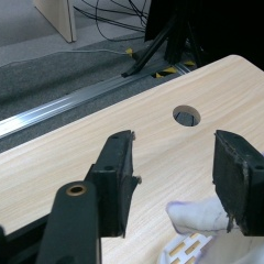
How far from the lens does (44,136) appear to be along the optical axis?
35.6cm

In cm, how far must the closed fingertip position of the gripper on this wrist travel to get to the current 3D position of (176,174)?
23.2

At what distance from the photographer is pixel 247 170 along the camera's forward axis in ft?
0.228

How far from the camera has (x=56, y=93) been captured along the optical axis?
4.227ft

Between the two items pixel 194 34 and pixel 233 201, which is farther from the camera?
pixel 194 34

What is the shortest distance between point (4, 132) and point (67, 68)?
0.520 m

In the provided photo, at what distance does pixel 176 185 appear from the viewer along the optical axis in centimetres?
32.3

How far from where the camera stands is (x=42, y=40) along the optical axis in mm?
1564

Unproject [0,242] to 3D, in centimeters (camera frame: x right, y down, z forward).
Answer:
(-2.9, 2.5, 5.7)

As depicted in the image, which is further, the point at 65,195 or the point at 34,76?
the point at 34,76

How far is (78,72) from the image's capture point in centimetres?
140.8

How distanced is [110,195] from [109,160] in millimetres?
12

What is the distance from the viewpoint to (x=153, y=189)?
31.7cm

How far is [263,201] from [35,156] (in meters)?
0.316

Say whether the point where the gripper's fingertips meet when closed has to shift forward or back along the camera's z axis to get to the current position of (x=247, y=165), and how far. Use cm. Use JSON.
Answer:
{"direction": "back", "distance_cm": 4.2}

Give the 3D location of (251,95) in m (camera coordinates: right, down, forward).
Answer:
(0.238, -0.074, 0.454)

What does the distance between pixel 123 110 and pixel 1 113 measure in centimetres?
98.1

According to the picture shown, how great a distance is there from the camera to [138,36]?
169.8 cm

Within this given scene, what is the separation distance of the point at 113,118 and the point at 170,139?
0.314 ft

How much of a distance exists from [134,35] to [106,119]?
1.474m

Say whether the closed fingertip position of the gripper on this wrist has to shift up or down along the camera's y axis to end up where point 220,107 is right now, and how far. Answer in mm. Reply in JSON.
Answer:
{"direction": "up", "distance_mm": 53}

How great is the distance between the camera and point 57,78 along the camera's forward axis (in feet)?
4.466

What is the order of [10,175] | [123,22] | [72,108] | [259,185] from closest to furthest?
1. [259,185]
2. [10,175]
3. [72,108]
4. [123,22]

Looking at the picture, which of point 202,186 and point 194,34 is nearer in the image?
point 202,186

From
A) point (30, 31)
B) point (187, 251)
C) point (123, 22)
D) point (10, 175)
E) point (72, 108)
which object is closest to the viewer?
point (187, 251)

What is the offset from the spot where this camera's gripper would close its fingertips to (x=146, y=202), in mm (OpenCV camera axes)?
(-1, 83, 194)

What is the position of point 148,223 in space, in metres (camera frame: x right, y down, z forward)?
(0.020, 0.112, 0.290)
